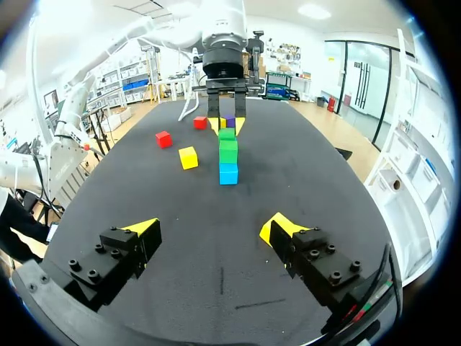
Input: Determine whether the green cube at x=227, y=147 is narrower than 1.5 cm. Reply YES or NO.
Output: NO.
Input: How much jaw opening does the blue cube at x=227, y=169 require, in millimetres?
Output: Around 29 mm.
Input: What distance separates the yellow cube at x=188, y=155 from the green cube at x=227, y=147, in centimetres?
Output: Around 8.1 cm.
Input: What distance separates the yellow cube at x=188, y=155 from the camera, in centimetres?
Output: Around 28.2 cm.
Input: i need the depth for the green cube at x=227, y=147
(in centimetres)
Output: Around 24.7 cm.
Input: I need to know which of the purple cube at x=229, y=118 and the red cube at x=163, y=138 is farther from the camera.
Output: The purple cube.
